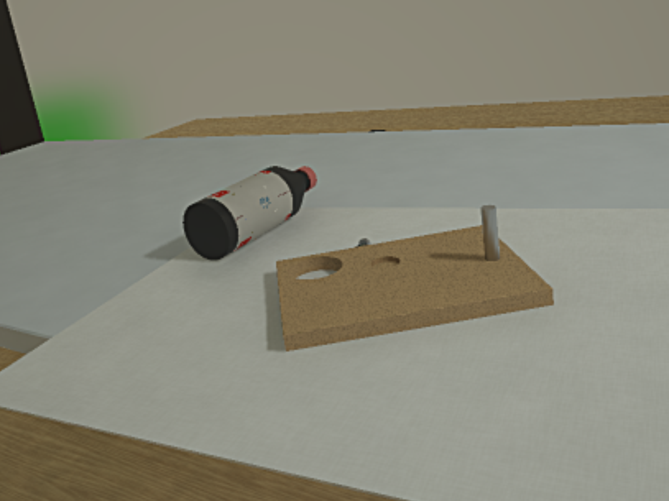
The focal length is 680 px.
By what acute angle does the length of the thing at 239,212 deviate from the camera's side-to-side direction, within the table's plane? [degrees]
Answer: 58
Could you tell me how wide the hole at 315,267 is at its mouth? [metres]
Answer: 0.050
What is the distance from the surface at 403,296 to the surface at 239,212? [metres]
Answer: 0.232
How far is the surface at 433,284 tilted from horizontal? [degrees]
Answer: 0
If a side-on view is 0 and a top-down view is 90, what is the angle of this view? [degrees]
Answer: 21
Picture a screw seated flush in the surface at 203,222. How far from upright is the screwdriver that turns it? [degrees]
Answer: 90
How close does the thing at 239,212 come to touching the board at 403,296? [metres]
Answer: 0.067
